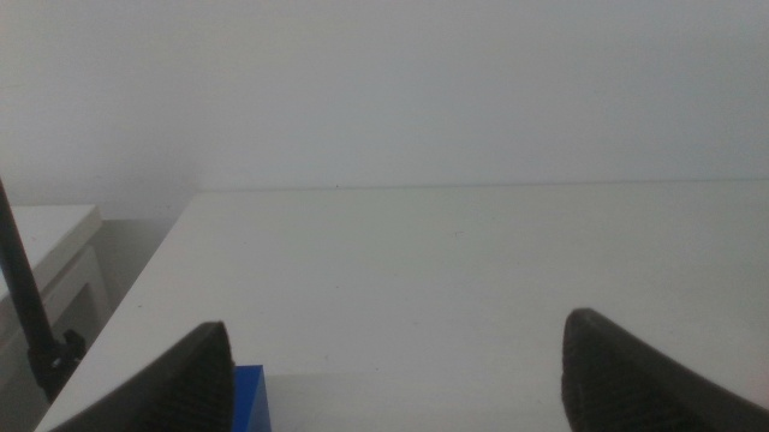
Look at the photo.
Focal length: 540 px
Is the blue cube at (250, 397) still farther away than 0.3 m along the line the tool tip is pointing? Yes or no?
no
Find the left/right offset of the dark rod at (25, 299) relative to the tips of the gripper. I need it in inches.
left: 11.2
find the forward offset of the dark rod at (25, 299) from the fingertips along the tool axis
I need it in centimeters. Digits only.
27.6
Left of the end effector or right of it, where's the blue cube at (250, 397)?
left
